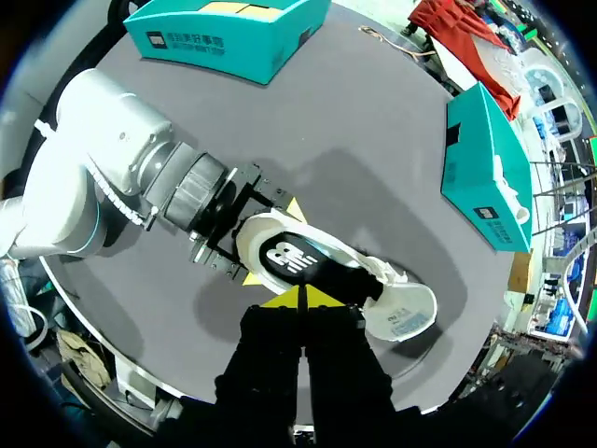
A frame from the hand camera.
Comparing the insole at [297, 266] and the surface at [448, 227], the more distant object is the surface at [448, 227].
Comparing the surface at [245, 252] and the surface at [431, 121], the more distant object is the surface at [431, 121].
Comparing the surface at [340, 86] and the surface at [302, 373], the more distant object is the surface at [340, 86].
The range from the camera to the surface at [425, 136] is 35 cm.
The surface at [347, 137] appears at a camera distance of 31 cm.
